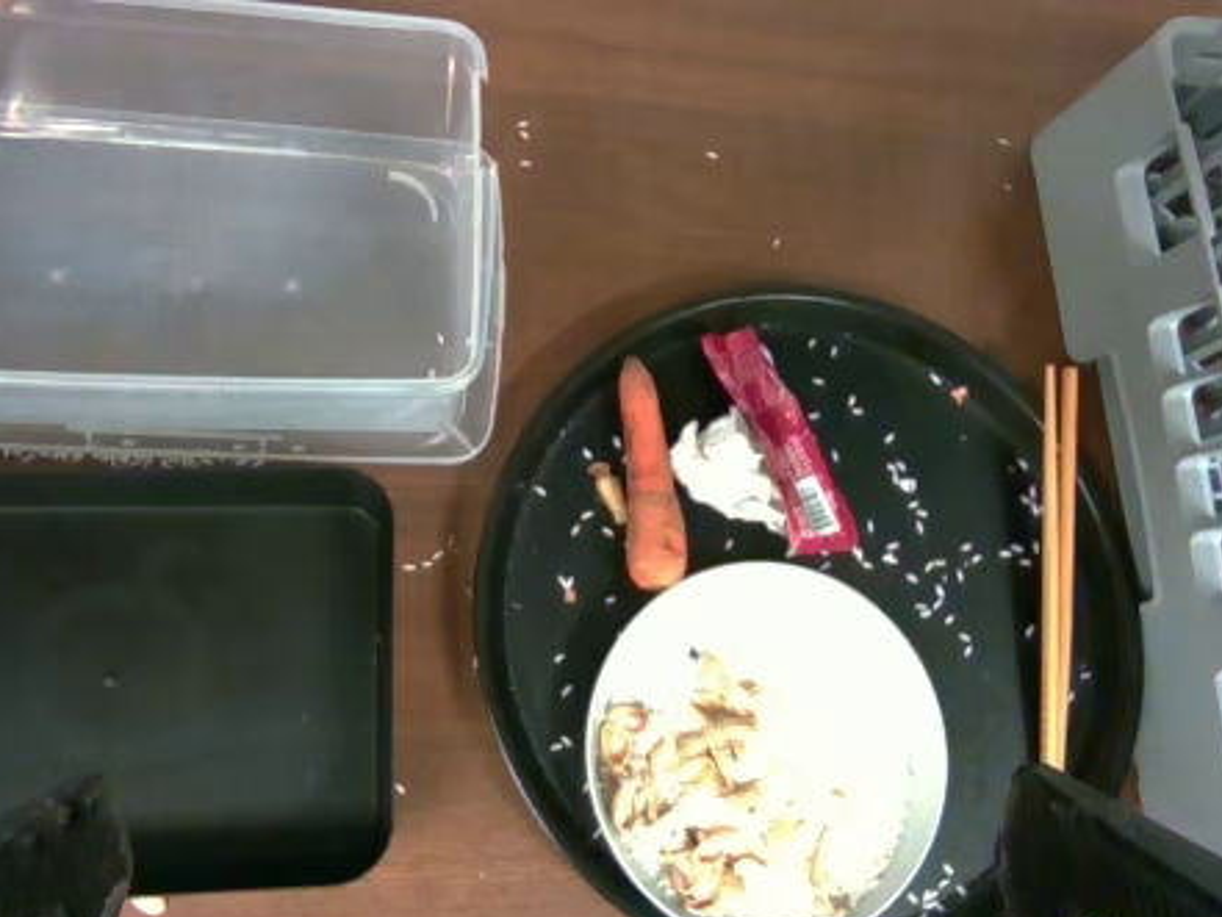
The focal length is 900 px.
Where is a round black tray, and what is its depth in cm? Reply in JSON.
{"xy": [874, 361], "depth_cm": 52.5}
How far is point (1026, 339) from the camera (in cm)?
55.3
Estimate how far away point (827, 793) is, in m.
0.45
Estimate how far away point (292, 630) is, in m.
0.45
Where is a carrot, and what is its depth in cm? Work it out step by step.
Location: (658, 522)
Opposite edges: (647, 368), (658, 587)
Size in the image = sqrt((658 - 647)^2 + (587 - 368)^2) = 219 px
True size: about 11.9 cm
Depth = focal length * true size / size in the image = 900 * 11.9 / 219 = 48.9 cm
